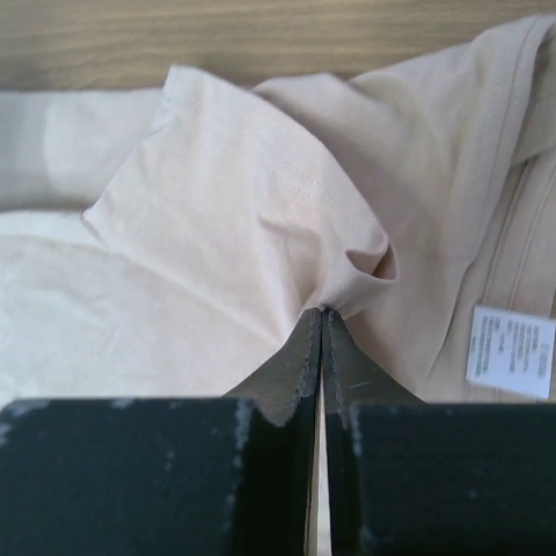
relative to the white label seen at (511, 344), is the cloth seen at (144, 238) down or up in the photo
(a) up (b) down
a
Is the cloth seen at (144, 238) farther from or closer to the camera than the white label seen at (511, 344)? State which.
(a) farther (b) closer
a
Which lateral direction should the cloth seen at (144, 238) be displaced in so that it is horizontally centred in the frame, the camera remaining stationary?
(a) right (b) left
a
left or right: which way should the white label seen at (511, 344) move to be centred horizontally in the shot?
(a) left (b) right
a
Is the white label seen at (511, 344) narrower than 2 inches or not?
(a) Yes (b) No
a
